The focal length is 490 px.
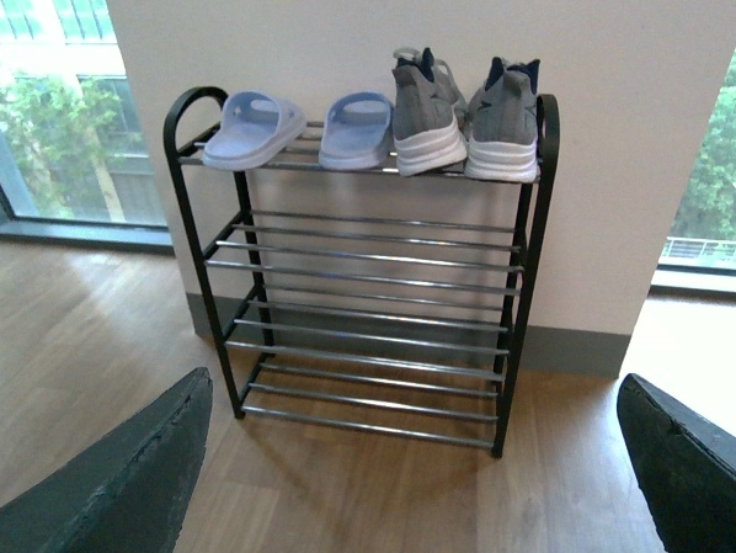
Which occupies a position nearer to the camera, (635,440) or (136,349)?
(635,440)

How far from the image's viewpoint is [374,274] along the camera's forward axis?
0.981 m

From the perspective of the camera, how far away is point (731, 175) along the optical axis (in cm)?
113.4

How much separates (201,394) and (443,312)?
2.984 feet

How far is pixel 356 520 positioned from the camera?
2.563 ft

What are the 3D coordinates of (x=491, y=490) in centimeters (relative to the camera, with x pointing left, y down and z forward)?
(-20.6, 35.7, 80.9)

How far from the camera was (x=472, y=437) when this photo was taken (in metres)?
0.894

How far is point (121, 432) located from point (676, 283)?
139.9cm

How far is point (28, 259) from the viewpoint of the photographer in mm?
1511

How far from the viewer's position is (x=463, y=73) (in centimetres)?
71.6

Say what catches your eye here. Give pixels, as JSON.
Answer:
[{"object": "shoe rack", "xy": [376, 331]}]

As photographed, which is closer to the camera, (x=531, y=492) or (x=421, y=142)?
(x=421, y=142)

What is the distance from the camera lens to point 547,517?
2.510 ft

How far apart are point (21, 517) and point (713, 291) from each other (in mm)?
1458

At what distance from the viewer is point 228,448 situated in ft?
2.957

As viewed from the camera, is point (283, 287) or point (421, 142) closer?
point (421, 142)

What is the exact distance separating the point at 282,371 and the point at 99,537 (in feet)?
3.250

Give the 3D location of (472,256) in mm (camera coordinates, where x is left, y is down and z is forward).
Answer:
(-194, -37, 912)
